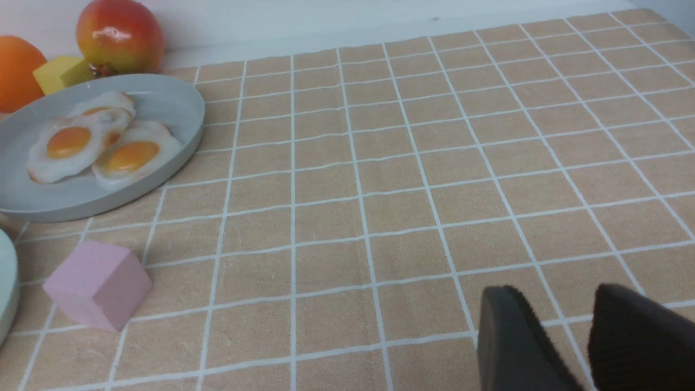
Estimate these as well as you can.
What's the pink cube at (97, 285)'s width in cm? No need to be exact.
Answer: The width of the pink cube at (97, 285) is 5 cm.
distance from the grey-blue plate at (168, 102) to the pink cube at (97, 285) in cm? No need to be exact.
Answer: The vector from the grey-blue plate at (168, 102) to the pink cube at (97, 285) has a length of 23 cm.
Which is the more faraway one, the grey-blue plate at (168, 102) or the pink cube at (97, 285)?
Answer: Of the grey-blue plate at (168, 102) and the pink cube at (97, 285), the one sitting further away is the grey-blue plate.
